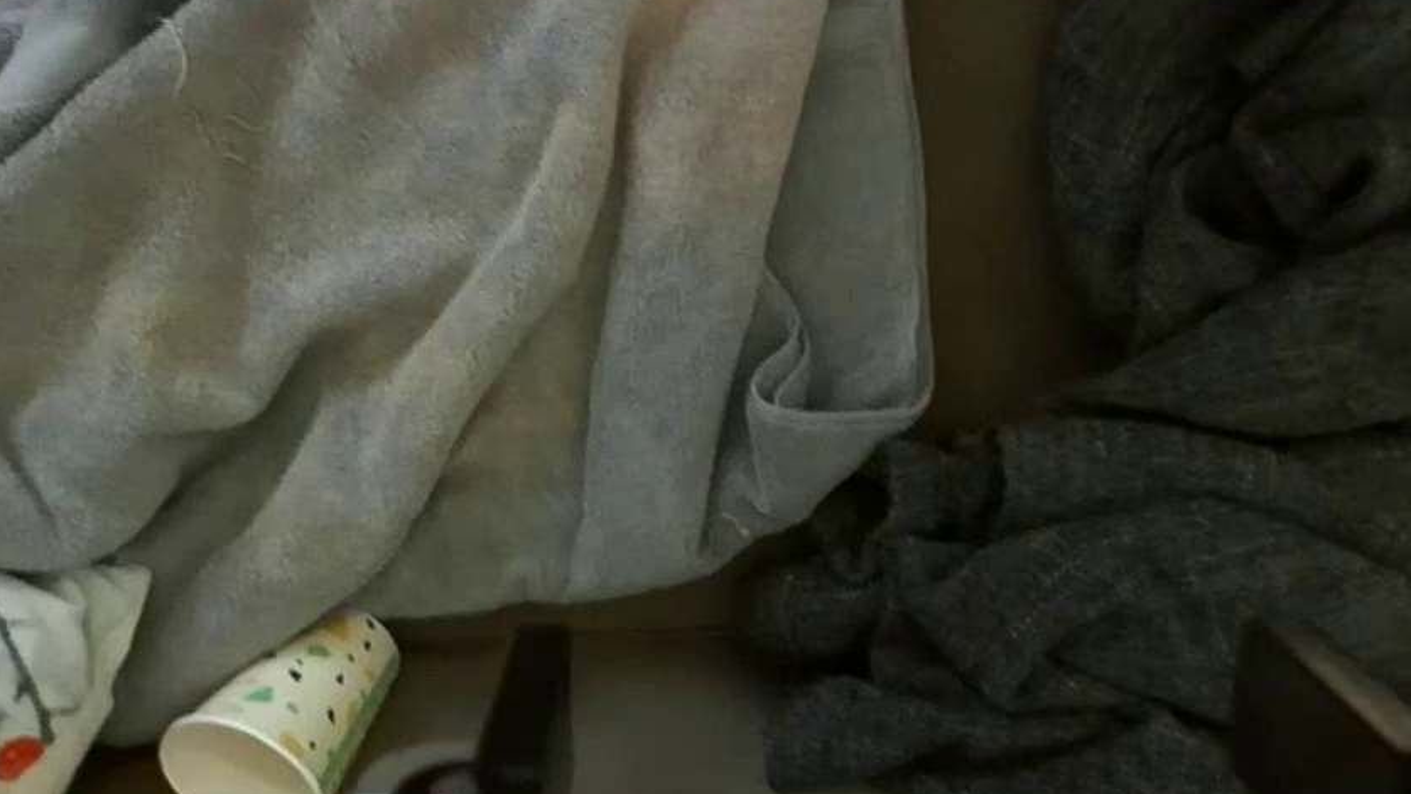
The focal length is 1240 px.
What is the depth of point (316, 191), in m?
0.568
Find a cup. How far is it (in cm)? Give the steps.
Position in the image: (306, 710)
Edge pixels: (224, 684), (358, 749)
Size in pixels = sqrt((358 - 224)**2 + (749 - 684)**2) = 149 px
True size ~ 7.3 cm
Depth = focal length * true size / size in pixels = 1240 * 7.3 / 149 = 60.8 cm
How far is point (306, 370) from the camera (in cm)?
59.6
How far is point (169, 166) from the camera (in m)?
0.544
